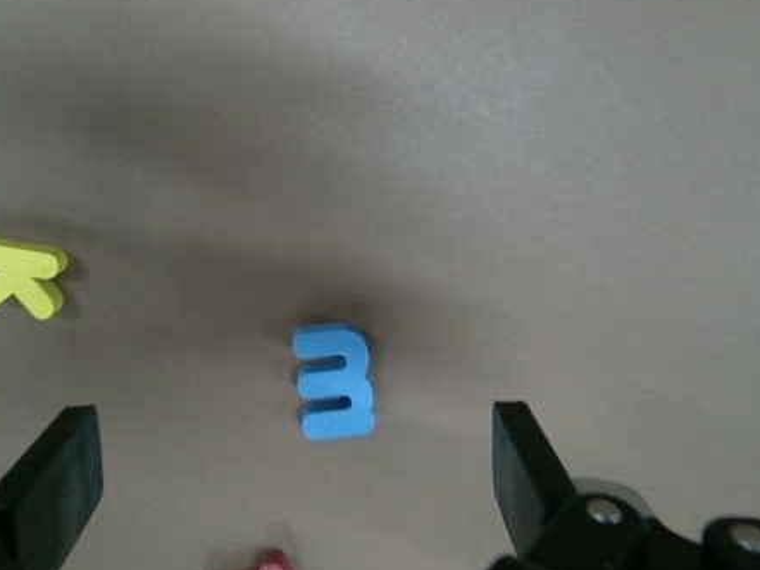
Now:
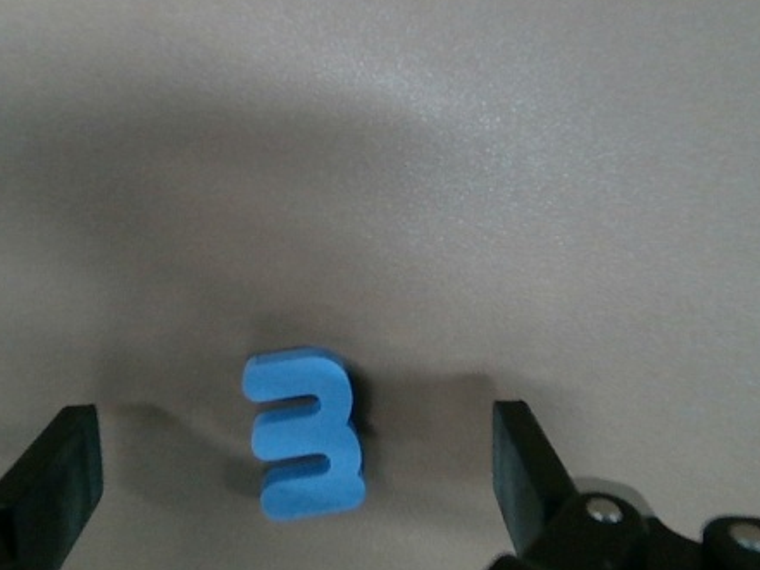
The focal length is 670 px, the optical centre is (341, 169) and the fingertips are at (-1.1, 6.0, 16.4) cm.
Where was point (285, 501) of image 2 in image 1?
[319, 427]
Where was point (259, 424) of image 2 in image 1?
[302, 374]
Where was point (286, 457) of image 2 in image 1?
[321, 397]
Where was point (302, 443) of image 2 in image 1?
[332, 388]
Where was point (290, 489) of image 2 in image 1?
[322, 419]
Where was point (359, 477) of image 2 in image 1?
[371, 413]
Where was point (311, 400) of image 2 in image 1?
[339, 359]
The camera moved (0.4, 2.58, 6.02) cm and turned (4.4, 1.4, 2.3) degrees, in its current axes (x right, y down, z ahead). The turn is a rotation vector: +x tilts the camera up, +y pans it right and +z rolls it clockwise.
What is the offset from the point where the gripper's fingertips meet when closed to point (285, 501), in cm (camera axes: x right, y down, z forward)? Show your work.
Match in image 1: (319, 427)
Lens distortion: small
With the camera's turn undone = (319, 427) rotated by (-4.4, -1.4, -2.3) degrees = (313, 489)
Parallax in x = 313 − 285 = 28 px
Pixels from centre = 313 − 341 = -28 px
Depth = (focal length × move right − pixels from centre × move ahead) / parallax = (670 × 0.4 − (-28) × 6.02) / 28 = (268 − (-168.56)) / 28 = 436.56 / 28 = 15.6 cm
Right of the camera = (x − centre x) × depth / focal length = (285 − 341) × 15.6 / 670 = -1.3 cm
Down from the camera = (y − centre y) × depth / focal length = (501 − 169) × 15.6 / 670 = 7.7 cm
From the fingertips = (right, down, depth) − fingertips = (-1.3, 7.7, 15.6) − (-1.1, 6.0, 16.4) = (-0.2, 1.7, -0.8) cm
Between the fingers? maybe
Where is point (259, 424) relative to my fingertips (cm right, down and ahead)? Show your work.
Match in image 1: (302, 374)
Lens distortion: small
With the camera's turn undone = (302, 374) rotated by (-4.4, -1.4, -2.3) degrees = (294, 434)
Parallax in x = 294 − 259 = 35 px
Pixels from centre = 294 − 341 = -47 px
Depth = (focal length × move right − pixels from centre × move ahead) / parallax = (670 × 0.4 − (-47) × 6.02) / 35 = (268 − (-282.94)) / 35 = 550.94 / 35 = 15.7 cm
Right of the camera = (x − centre x) × depth / focal length = (259 − 341) × 15.7 / 670 = -1.9 cm
Down from the camera = (y − centre y) × depth / focal length = (424 − 169) × 15.7 / 670 = 6.0 cm
From the fingertips = (right, down, depth) − fingertips = (-1.9, 6.0, 15.7) − (-1.1, 6.0, 16.4) = (-0.8, 0.0, -0.7) cm
Between the fingers? yes
